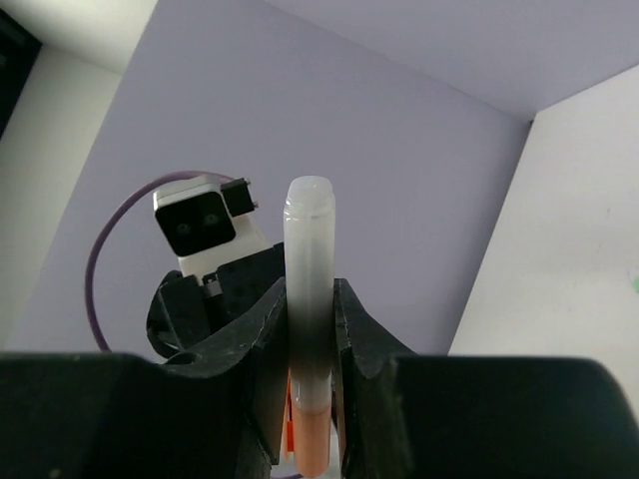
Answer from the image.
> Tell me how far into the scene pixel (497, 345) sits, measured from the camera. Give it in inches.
28.2 inches, roughly.
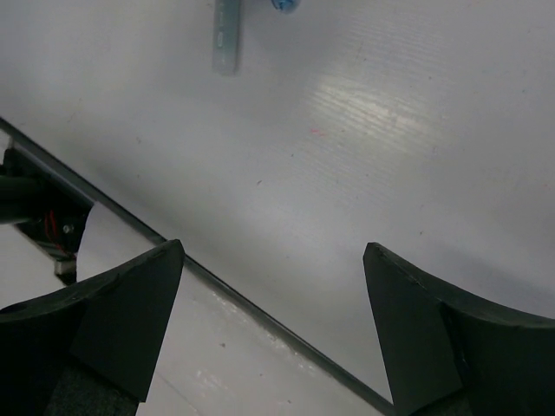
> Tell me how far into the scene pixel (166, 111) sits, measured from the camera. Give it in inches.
14.2 inches, roughly.
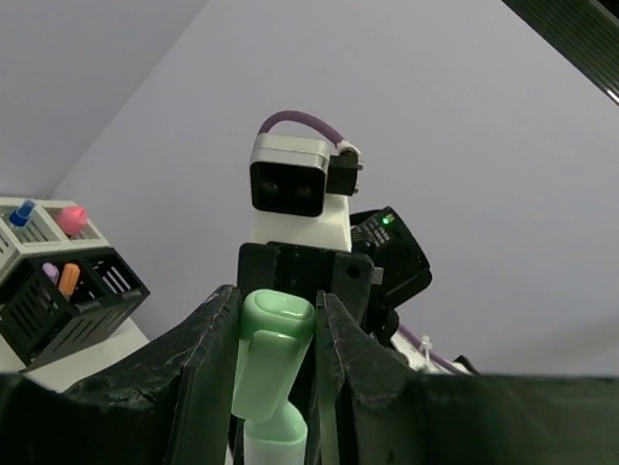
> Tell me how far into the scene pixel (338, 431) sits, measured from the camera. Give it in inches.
3.0 inches, roughly.
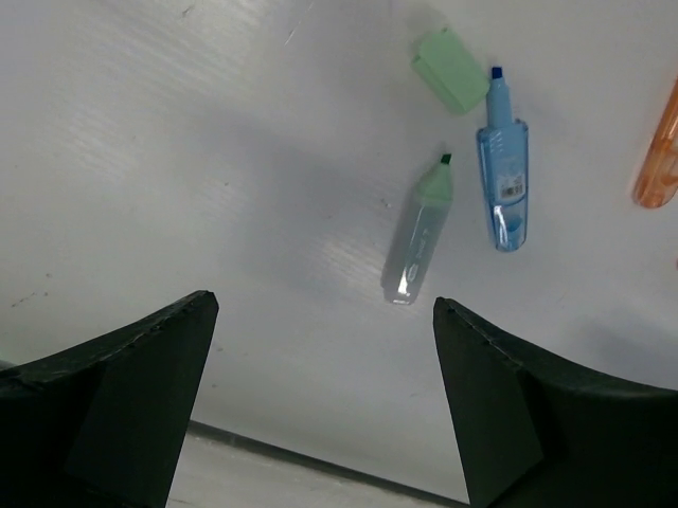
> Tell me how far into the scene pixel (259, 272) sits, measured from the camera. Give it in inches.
10.8 inches, roughly.
